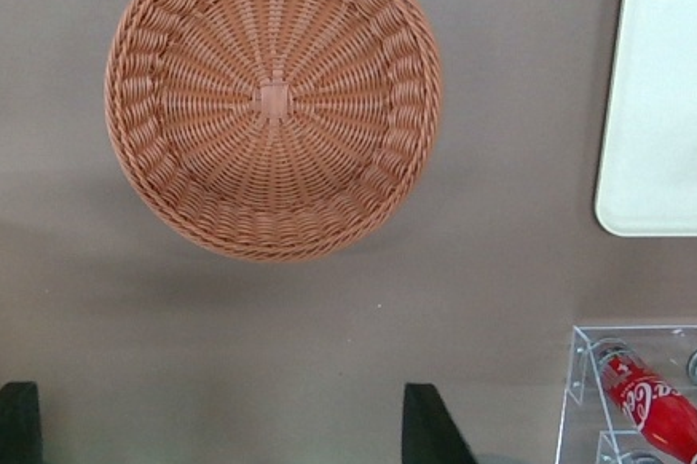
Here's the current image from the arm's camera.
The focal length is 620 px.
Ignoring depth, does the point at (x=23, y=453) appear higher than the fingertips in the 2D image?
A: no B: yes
A
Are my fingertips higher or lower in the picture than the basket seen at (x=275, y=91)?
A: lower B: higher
A
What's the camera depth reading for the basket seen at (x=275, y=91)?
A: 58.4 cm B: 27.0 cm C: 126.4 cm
A
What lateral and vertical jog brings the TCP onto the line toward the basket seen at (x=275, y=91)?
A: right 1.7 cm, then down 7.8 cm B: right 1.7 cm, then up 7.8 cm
B
